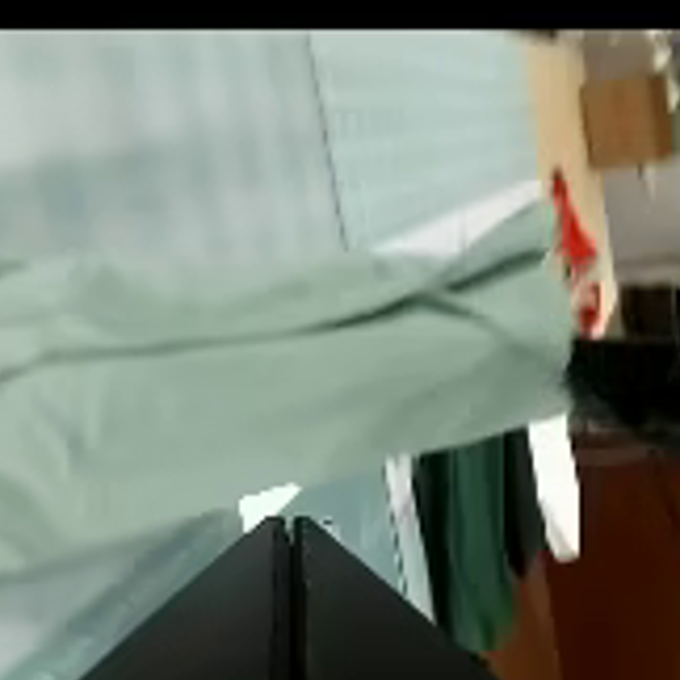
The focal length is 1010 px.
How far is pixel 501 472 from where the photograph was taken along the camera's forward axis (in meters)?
1.216

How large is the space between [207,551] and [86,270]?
0.655ft

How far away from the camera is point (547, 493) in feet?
4.815

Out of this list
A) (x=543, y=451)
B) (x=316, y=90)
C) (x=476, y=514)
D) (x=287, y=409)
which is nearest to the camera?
(x=287, y=409)

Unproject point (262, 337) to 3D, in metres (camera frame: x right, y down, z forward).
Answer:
(-0.054, -0.001, 0.698)

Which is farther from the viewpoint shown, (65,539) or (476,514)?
(476,514)

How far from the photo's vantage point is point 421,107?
1233mm

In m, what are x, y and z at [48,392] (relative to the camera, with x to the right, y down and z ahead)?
(-0.145, 0.026, 0.497)

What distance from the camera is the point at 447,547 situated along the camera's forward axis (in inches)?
41.57

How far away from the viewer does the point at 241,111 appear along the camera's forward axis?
29.60 inches

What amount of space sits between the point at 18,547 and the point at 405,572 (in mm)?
565

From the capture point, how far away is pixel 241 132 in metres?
0.747

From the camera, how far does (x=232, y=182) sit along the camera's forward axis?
72.1 centimetres

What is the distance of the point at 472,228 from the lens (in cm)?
141.5

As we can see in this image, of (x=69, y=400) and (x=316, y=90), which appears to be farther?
(x=316, y=90)

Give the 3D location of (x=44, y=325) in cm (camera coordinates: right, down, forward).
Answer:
(-14.7, -0.7, 49.8)

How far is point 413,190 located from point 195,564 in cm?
64.8

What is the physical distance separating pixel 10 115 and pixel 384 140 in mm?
619

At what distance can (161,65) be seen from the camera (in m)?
0.648

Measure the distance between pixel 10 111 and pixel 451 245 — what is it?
33.33 inches

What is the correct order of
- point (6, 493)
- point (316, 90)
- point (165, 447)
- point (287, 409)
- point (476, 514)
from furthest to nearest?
point (476, 514) → point (316, 90) → point (287, 409) → point (165, 447) → point (6, 493)

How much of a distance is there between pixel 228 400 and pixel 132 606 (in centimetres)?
15.7

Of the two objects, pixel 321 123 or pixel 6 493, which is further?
pixel 321 123
